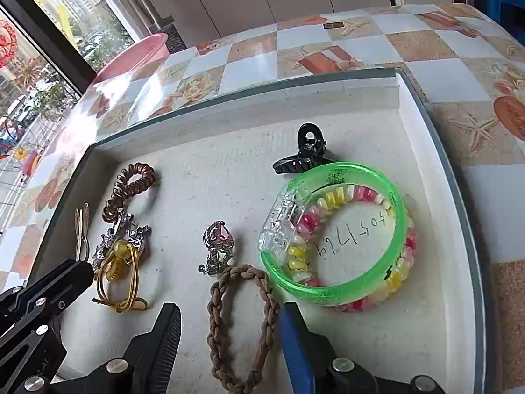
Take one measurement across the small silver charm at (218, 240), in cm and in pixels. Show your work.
Actual size ≈ 3.2 cm
Endpoints: (213, 275), (221, 220)
Size in the image = √((221 − 213)² + (275 − 220)²) = 56 px
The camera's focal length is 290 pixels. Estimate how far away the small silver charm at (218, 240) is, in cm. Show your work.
Distance from the camera = focal length × actual size / size in the image = 290 × 3.2 / 56 = 16.6 cm
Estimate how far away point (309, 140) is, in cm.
16.4
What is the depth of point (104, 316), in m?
0.187
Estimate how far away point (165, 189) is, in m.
0.222
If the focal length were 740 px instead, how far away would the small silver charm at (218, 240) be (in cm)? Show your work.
Distance from the camera = focal length × actual size / size in the image = 740 × 3.2 / 56 = 42.3 cm
